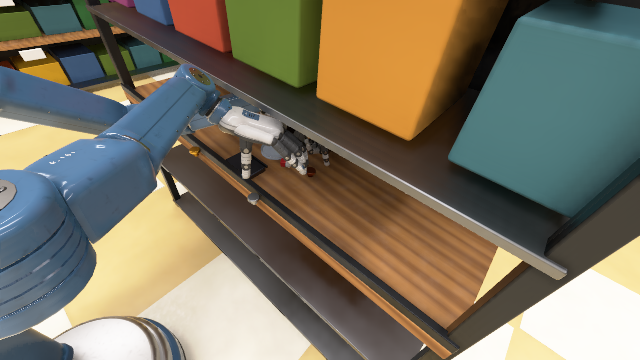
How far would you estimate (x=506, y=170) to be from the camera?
0.406m

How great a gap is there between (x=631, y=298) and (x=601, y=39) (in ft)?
7.847

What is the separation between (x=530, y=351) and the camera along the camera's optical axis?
4.747 ft

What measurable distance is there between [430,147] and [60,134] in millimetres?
3305

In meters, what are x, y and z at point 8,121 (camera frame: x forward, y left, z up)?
(2.578, 2.991, 0.562)

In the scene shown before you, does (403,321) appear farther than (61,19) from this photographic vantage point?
No

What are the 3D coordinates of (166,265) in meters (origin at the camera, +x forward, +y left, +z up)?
(1.649, 0.943, -0.525)

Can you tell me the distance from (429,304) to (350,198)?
395 millimetres

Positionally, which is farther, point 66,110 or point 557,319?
point 557,319

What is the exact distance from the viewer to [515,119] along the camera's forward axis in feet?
1.202

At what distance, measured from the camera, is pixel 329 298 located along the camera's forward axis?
1104 mm

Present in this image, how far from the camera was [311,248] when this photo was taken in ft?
2.684

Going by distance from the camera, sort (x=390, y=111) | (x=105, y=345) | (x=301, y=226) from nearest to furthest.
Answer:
(x=390, y=111), (x=301, y=226), (x=105, y=345)

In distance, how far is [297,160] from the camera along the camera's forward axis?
67.1 cm

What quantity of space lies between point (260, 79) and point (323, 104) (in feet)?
0.665

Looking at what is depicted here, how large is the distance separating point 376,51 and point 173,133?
13.82 inches

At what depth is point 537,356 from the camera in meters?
1.432

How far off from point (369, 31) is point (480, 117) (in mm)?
222

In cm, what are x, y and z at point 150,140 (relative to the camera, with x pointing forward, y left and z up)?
(36.3, 22.9, 5.3)

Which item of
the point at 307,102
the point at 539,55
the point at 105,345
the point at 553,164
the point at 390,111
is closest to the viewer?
the point at 539,55

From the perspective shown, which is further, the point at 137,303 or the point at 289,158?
the point at 137,303

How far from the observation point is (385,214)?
2.928 feet

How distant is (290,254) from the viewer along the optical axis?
4.061 feet
